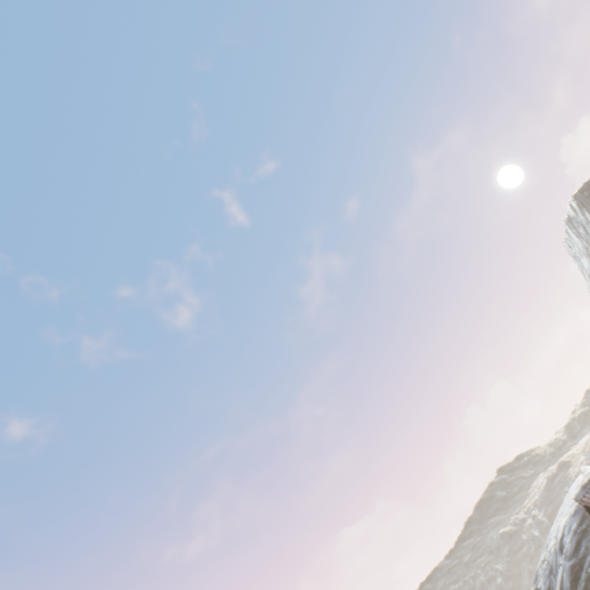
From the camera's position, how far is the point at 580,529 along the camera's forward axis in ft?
91.9

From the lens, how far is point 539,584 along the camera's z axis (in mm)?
32480

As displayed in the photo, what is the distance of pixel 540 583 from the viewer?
106ft

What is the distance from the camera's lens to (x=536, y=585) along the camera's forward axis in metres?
32.8

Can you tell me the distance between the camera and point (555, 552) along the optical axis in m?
30.0

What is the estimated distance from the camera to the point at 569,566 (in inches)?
1069
